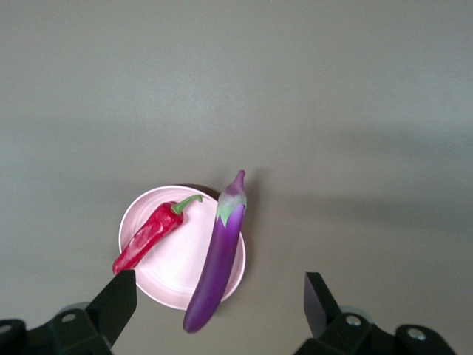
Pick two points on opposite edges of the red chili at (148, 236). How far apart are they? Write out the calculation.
Physical span ≈ 16.4 cm
Edge pixels: (113, 272), (189, 195)
Span in pixels = √((189 − 113)² + (272 − 195)²) = 108 px
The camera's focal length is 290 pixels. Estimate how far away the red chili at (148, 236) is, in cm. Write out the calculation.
Depth = focal length × physical span / span in pixels = 290 × 16.4 / 108 = 44.0 cm
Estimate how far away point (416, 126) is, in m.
0.352
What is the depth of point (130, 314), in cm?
14.4
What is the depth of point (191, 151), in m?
0.414
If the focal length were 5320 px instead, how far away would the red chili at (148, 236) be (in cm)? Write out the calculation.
Depth = focal length × physical span / span in pixels = 5320 × 16.4 / 108 = 807.9 cm
